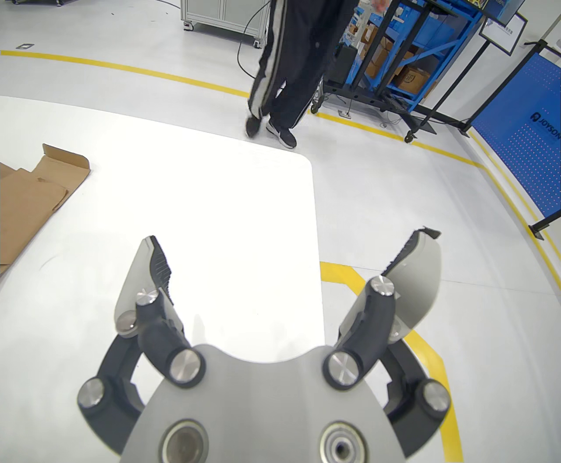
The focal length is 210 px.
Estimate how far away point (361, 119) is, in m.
2.033
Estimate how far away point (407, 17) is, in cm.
173.4
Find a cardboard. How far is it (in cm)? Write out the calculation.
Location: (412, 79)
Edge pixels: (407, 91), (415, 68)
Span in the image = sqrt((415 - 407)**2 + (91 - 68)**2) = 24 px
True span ~ 24.0 cm
Depth = focal length * true span / span in the image = 210 * 24.0 / 24 = 210.0 cm
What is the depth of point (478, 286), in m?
1.233
